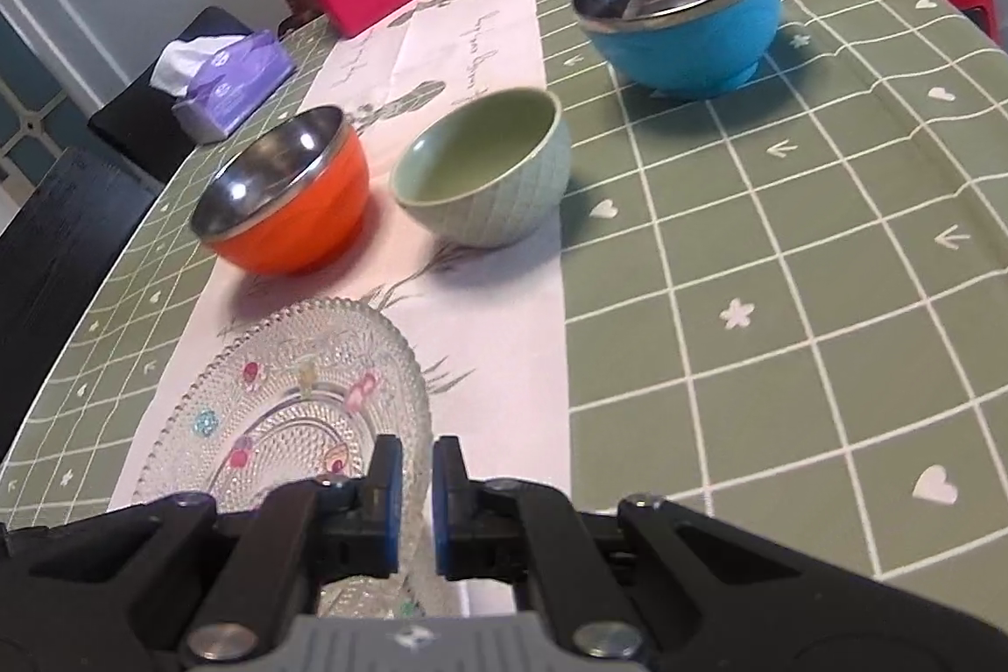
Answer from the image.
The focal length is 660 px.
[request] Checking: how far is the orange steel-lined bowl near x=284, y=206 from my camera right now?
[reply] 37.1 cm.
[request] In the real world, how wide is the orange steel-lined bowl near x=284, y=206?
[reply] 11.0 cm.
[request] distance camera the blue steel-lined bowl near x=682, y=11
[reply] 28.4 cm.
